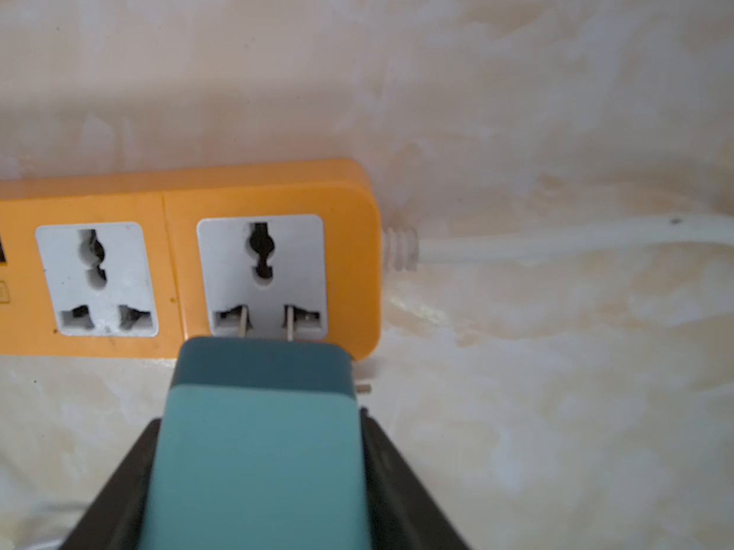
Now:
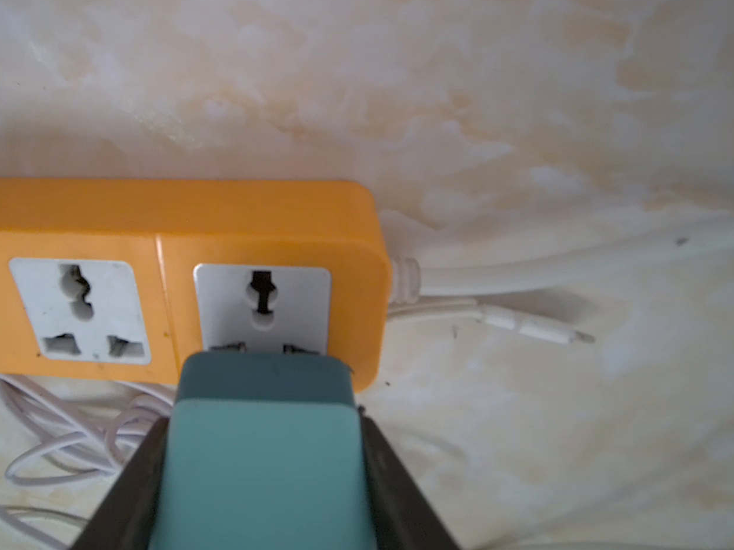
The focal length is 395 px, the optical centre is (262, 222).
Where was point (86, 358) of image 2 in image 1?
moved
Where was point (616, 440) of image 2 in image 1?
out of view
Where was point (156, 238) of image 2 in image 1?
moved
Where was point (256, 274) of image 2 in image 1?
moved
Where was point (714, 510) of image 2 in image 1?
out of view
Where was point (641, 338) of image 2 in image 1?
[511, 450]
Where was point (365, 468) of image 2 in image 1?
on the gripper
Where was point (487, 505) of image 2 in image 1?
out of view
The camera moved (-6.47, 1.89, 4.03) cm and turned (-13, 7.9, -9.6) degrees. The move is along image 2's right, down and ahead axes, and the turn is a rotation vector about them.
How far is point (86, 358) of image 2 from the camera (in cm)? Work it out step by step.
Same point in image 1: it moved, so can't triangulate
Depth ~ 11.0 cm
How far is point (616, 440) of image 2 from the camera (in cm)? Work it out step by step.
Same point in image 1: out of view, so can't triangulate
Depth ~ 14.7 cm
